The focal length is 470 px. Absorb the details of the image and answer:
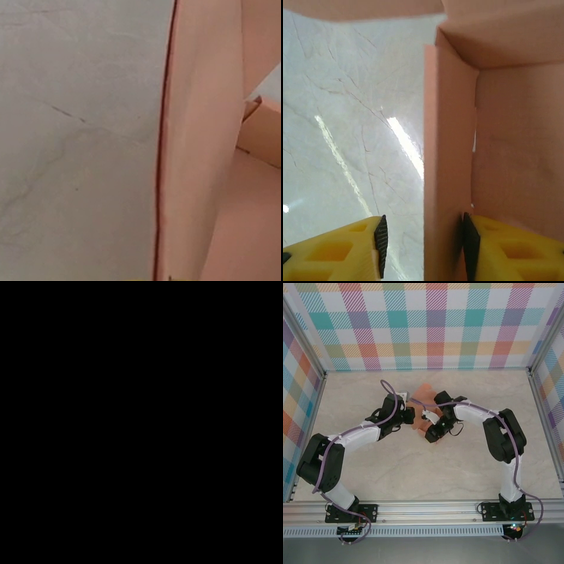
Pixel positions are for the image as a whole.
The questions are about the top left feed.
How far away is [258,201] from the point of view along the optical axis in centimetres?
24.4

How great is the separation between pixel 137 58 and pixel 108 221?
93 mm

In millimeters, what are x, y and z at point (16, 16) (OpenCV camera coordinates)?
(-64, -64, 243)

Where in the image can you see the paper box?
(198, 84)

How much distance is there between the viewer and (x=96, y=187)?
224mm

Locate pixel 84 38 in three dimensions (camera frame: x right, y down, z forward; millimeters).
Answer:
(-30, -54, 252)

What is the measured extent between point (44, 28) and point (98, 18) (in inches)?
1.24

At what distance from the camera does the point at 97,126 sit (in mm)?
236

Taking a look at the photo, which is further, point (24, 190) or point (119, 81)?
point (119, 81)

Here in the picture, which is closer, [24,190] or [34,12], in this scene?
[24,190]

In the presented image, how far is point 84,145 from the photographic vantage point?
0.229 metres

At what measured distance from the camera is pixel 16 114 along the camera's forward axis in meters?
0.224

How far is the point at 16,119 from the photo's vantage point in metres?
0.223

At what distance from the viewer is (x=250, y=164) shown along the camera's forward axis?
25.2cm

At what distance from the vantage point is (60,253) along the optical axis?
0.207 m

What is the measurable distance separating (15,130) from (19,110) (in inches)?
0.40

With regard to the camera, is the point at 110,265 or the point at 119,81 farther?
the point at 119,81

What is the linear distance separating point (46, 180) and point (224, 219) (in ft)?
0.292
